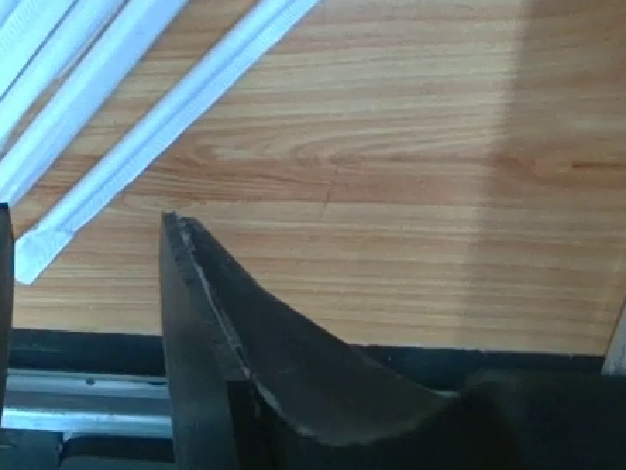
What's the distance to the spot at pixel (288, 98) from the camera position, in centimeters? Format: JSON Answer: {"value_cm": 26.1}
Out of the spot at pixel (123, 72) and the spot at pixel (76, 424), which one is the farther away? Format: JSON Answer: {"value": "spot at pixel (76, 424)"}
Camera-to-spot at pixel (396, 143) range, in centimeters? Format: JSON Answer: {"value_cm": 27.4}
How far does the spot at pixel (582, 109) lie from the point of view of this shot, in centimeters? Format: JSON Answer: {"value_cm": 27.2}
